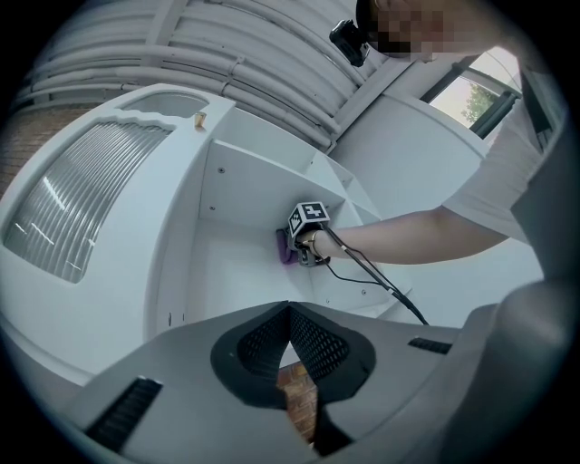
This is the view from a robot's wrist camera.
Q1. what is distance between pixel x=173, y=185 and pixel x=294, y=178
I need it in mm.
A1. 256

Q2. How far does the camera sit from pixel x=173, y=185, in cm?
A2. 10.8

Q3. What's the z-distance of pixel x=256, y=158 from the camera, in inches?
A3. 9.9

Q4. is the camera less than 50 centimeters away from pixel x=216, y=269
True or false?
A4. True

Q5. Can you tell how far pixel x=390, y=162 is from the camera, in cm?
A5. 82.3

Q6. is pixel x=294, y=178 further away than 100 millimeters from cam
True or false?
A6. True

